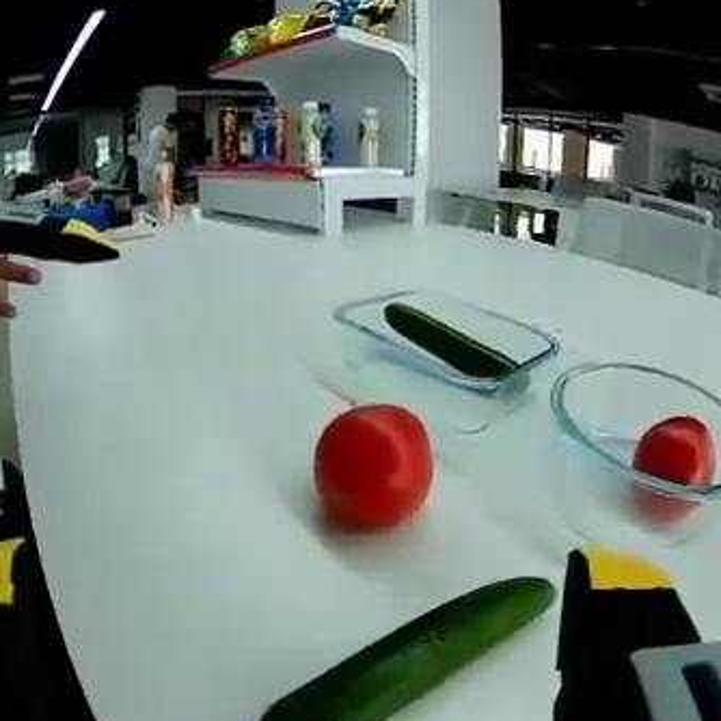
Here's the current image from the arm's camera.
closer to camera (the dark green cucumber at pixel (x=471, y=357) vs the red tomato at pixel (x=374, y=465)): The red tomato.
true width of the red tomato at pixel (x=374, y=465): 6.7 cm.
